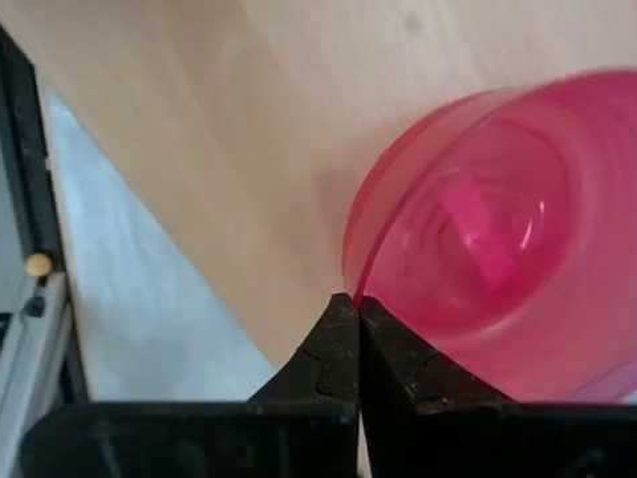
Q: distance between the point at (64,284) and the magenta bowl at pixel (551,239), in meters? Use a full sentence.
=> The Euclidean distance from the point at (64,284) to the magenta bowl at pixel (551,239) measures 0.230 meters.
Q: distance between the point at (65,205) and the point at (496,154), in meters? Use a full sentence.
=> The Euclidean distance from the point at (65,205) to the point at (496,154) measures 0.198 meters.
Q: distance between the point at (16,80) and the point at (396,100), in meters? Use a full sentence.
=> The Euclidean distance from the point at (16,80) to the point at (396,100) measures 0.177 meters.
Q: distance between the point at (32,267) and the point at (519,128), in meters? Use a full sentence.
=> The Euclidean distance from the point at (32,267) to the point at (519,128) measures 0.231 meters.
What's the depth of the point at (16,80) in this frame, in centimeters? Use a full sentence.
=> Relative to the camera, the point at (16,80) sits at a depth of 19.8 centimeters.
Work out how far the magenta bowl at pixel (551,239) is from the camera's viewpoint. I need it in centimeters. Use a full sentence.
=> Relative to the camera, the magenta bowl at pixel (551,239) sits at a depth of 15.9 centimeters.
